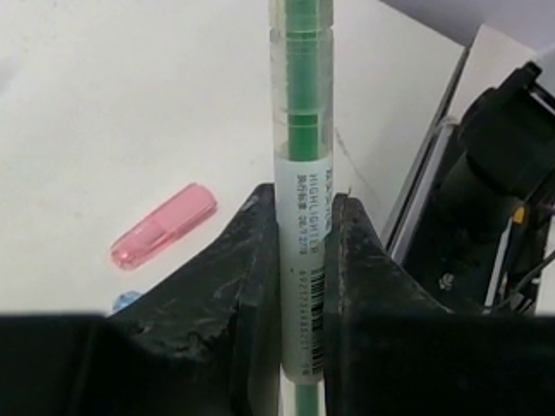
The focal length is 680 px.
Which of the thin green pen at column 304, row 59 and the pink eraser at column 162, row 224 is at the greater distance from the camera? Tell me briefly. The pink eraser is the more distant one.
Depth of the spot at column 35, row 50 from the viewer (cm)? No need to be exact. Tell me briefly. Depth: 55 cm.
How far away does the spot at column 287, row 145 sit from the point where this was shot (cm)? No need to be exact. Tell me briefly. The camera is 11 cm from the spot at column 287, row 145.
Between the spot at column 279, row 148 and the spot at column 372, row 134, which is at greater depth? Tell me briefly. Probably the spot at column 372, row 134.
